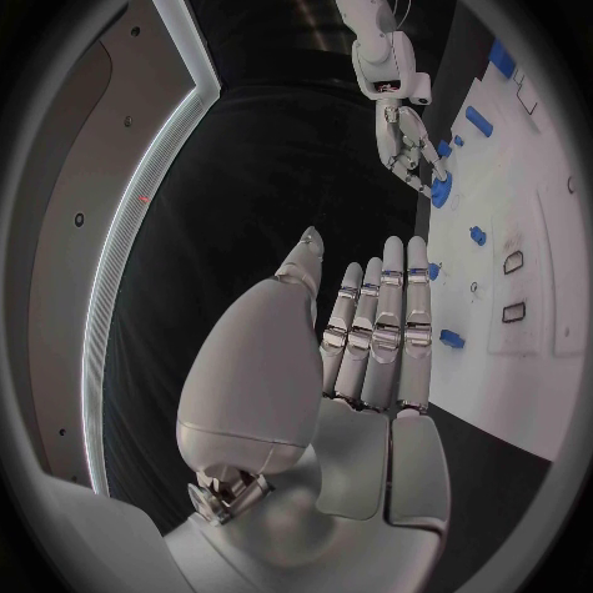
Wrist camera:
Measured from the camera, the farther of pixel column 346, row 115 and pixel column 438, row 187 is pixel column 346, row 115.
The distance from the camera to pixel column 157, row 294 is 737 mm.
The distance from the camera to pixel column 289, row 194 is 730 mm.
